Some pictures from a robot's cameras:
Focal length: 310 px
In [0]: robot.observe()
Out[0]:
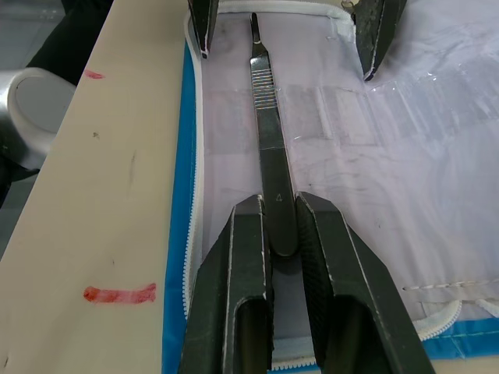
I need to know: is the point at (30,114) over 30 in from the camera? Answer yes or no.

no

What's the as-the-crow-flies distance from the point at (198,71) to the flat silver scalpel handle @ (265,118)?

1.4 in

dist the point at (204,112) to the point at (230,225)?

2.2 in

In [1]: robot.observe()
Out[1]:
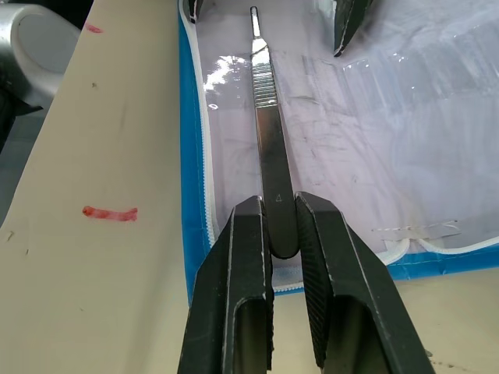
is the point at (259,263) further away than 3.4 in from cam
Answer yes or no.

no

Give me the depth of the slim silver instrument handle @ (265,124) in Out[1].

4.5 in

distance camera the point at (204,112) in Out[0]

4.6 in

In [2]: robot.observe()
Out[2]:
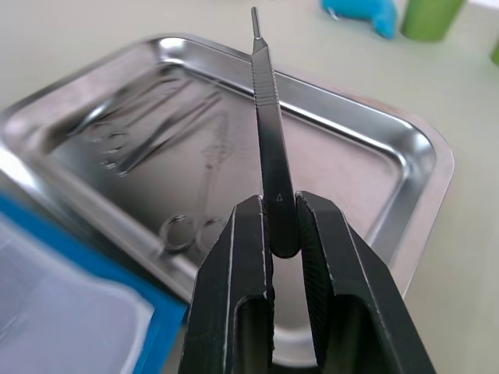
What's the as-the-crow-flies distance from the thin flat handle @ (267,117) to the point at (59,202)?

5.8 in

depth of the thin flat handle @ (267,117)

4.7 in

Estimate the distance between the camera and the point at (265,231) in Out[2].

2.9 in

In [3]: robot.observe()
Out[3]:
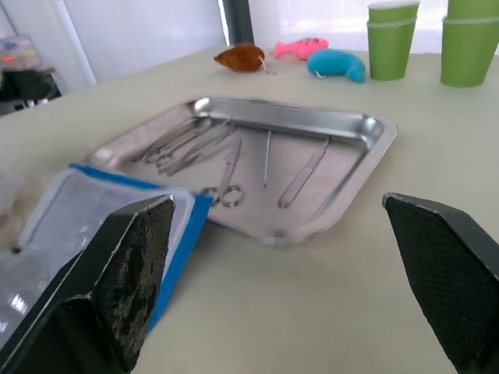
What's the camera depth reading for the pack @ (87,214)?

9.6 in

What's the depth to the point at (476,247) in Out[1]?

4.2 in

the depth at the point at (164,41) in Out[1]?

5.7 in

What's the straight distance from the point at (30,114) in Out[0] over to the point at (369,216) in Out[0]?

11.8 in

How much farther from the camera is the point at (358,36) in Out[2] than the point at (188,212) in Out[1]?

9.6 in

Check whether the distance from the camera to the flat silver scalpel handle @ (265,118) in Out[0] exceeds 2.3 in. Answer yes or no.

yes

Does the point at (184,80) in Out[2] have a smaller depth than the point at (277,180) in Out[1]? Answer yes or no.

no

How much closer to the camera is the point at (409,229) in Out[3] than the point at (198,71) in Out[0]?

1.6 in

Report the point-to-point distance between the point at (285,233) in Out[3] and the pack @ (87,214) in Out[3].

6.4 in

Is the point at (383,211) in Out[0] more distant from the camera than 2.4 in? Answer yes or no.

yes

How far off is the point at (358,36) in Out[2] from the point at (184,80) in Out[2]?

8.5 in

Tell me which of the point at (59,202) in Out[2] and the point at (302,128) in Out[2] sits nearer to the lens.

the point at (59,202) in Out[2]

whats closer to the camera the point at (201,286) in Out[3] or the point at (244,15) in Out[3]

the point at (201,286) in Out[3]

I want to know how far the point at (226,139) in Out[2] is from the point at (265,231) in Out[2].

7.0 in

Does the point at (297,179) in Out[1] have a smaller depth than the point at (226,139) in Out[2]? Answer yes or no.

yes

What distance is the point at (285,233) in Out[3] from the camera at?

7.8 in

